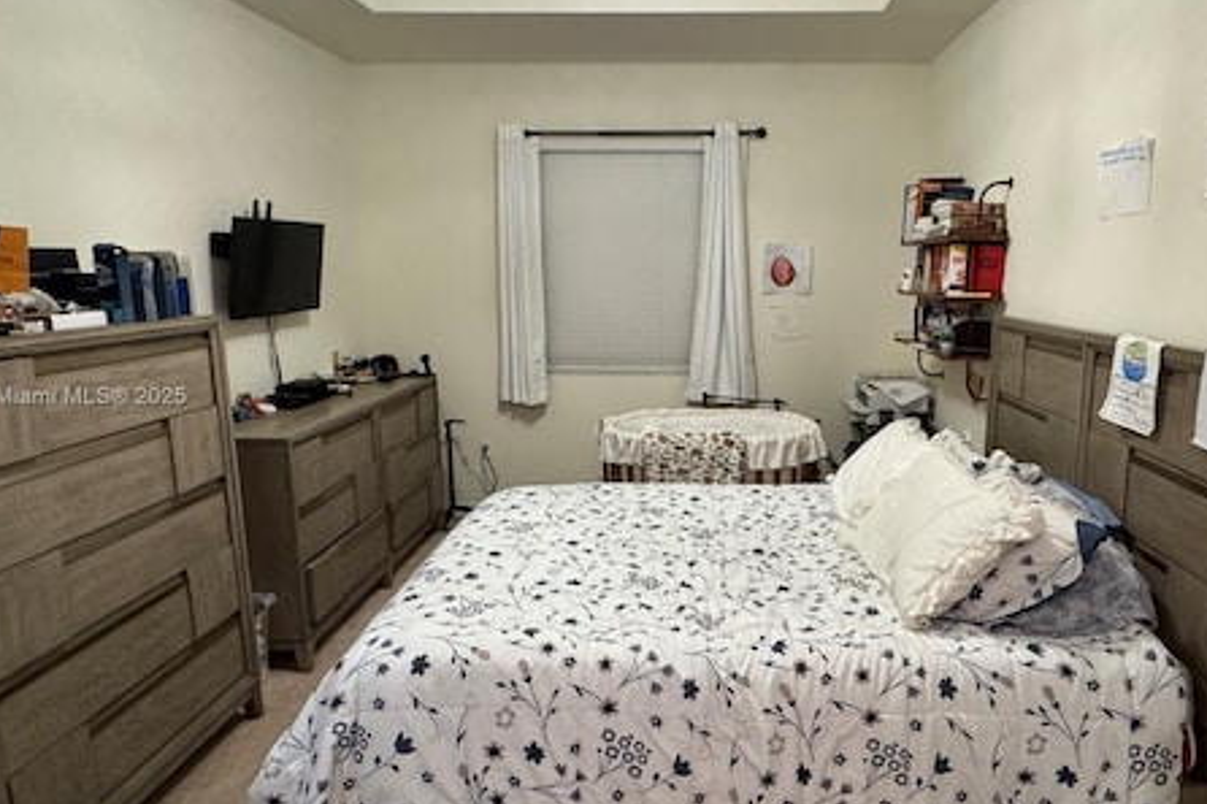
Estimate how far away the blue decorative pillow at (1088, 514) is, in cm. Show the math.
Edge pixels: (1047, 476), (1093, 557)
True size ~ 23.0 cm
Size in pixels = sqrt((1093 - 1047)**2 + (557 - 476)**2) = 93 px
Focal length ~ 780 px
Distance from the camera = focal length * true size / size in pixels = 780 * 23.0 / 93 = 192.9 cm
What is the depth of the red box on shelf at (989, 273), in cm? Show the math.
Edge pixels: (992, 242), (992, 297)
True size ~ 21.3 cm
Size in pixels = 297 - 242 = 55 px
Distance from the camera = focal length * true size / size in pixels = 780 * 21.3 / 55 = 302.1 cm
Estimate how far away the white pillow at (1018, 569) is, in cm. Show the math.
Edge pixels: (1062, 501), (971, 623)
True size ~ 34.1 cm
Size in pixels = sqrt((1062 - 971)**2 + (623 - 501)**2) = 152 px
Distance from the camera = focal length * true size / size in pixels = 780 * 34.1 / 152 = 175.0 cm
